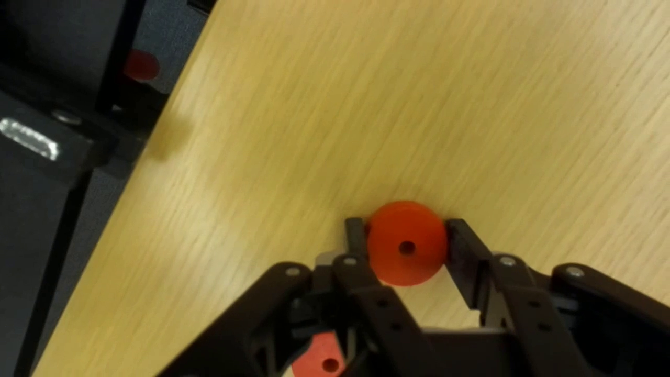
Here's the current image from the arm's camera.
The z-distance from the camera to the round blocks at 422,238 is 16.0 cm.
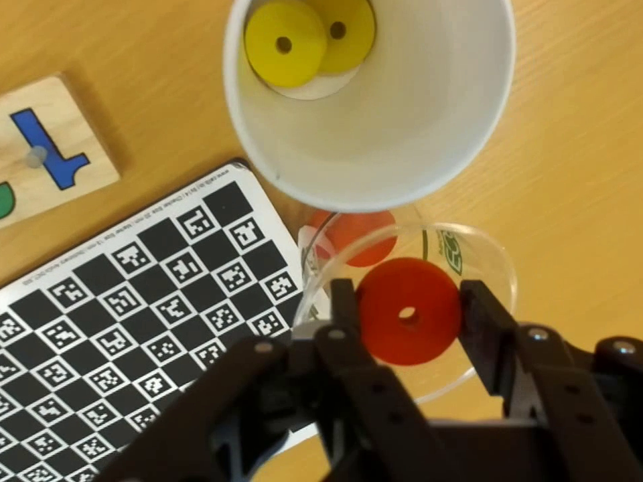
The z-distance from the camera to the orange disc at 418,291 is 16.6 cm.
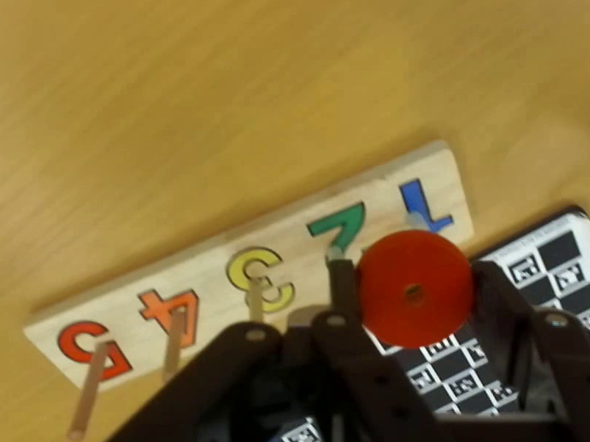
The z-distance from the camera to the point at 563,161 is 26.0 cm.
